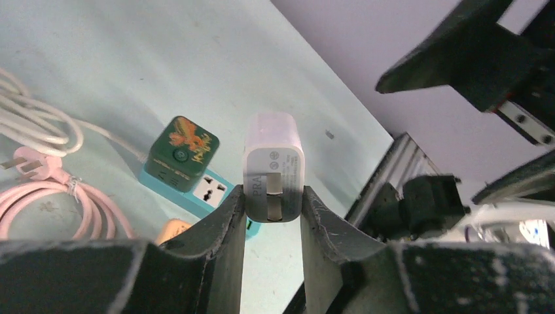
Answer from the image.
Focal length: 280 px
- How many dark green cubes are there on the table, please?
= There is one dark green cube on the table.
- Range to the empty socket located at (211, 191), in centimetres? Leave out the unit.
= 34.8
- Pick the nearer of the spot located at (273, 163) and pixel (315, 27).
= spot located at (273, 163)
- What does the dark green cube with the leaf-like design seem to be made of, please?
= It seems to be made of plastic.
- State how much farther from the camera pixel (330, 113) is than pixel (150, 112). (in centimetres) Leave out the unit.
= 21.3
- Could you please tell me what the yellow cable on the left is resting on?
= The coiled cables on the left are actually pink and white, and they are resting on a pale tabletop.
